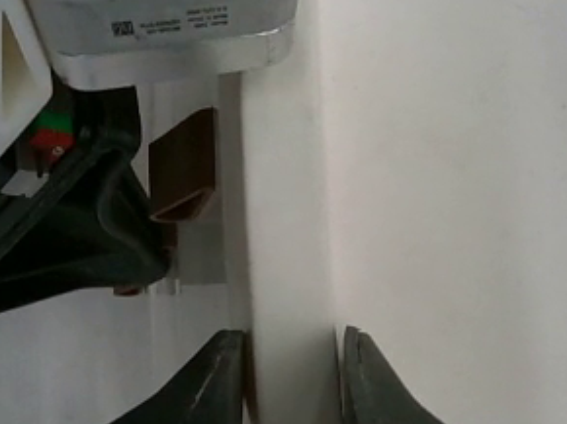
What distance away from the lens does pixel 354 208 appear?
0.501 ft

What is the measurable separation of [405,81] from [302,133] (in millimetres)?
30

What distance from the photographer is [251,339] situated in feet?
0.45

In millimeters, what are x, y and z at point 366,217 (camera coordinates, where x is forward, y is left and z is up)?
(153, -17, -1)

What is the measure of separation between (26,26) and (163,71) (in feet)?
0.08

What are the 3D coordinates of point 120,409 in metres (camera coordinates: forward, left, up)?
(0.365, 0.078, -0.095)

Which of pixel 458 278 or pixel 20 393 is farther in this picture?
pixel 20 393

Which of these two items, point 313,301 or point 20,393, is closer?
point 313,301

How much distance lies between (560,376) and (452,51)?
0.07 m

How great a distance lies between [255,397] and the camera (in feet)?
0.44

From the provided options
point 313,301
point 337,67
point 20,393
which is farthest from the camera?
point 20,393

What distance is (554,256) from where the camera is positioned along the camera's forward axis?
16.1 centimetres

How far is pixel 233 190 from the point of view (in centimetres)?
14.5

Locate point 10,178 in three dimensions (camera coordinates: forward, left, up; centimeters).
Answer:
(15.7, 5.4, 0.6)

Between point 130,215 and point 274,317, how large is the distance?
0.09 meters

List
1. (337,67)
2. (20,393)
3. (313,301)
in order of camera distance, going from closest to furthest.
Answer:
(313,301), (337,67), (20,393)

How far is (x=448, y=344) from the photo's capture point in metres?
0.15

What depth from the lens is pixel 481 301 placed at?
15.5 cm

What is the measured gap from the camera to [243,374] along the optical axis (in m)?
0.14

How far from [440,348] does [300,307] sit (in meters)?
0.03

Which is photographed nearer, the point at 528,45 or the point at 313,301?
the point at 313,301

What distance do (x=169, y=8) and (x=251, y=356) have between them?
2.36 inches

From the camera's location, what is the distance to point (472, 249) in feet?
0.51
